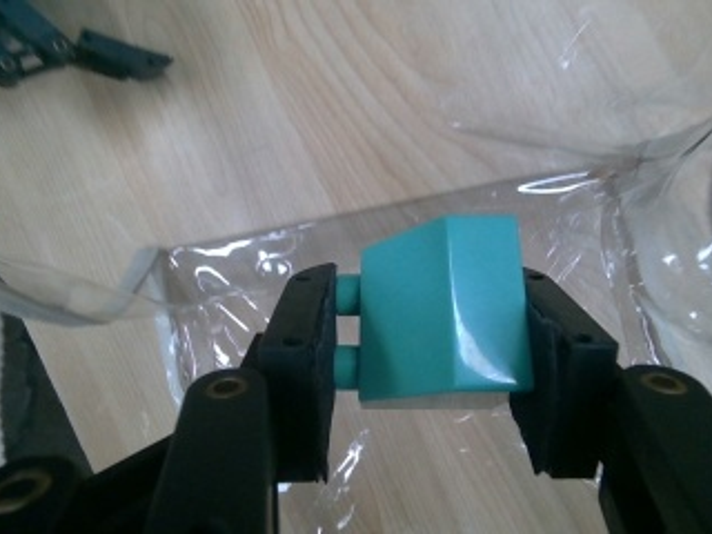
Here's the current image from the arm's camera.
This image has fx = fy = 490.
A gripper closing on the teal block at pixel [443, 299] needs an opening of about 3.1 cm.
